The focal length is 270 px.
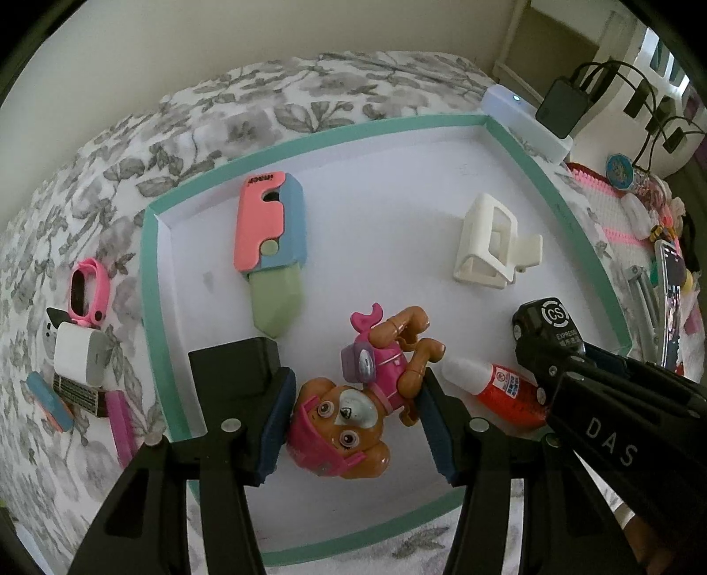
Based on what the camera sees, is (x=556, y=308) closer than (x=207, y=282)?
Yes

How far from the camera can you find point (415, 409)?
10.8 centimetres

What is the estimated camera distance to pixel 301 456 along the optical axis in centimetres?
8.7

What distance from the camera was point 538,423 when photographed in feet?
0.375

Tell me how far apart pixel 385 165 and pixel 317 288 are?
0.108 metres

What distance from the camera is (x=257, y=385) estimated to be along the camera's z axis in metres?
0.110

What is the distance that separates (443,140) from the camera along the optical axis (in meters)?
0.195

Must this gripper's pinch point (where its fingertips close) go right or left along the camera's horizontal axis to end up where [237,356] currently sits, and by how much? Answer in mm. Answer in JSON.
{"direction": "left", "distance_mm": 51}

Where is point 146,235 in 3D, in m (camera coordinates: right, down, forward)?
(-0.135, -0.045, 0.137)

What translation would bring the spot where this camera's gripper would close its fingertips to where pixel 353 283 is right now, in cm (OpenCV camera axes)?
(0.1, -4.6, 2.5)

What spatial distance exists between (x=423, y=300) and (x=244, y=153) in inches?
7.36

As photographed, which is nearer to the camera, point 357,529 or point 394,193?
point 357,529

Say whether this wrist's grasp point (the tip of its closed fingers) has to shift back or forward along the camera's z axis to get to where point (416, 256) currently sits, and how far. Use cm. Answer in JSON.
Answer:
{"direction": "forward", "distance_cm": 3.1}

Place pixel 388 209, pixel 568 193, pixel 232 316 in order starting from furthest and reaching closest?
pixel 568 193
pixel 388 209
pixel 232 316

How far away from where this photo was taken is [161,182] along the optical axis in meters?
0.184

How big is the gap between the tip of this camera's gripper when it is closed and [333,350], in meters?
0.019

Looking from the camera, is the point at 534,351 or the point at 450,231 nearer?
the point at 534,351

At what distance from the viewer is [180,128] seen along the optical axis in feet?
0.690

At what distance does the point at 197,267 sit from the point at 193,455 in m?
0.130

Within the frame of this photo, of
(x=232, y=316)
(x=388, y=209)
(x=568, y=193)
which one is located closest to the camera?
(x=232, y=316)

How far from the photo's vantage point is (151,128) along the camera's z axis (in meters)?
0.217

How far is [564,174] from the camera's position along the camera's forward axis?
0.672 feet

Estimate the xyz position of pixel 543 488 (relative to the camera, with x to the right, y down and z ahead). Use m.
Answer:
(0.053, 0.051, 0.048)

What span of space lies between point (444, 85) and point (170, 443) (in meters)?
0.399

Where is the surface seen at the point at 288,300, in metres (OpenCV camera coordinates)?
(-0.033, -0.002, 0.139)

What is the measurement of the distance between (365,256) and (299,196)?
5.6cm
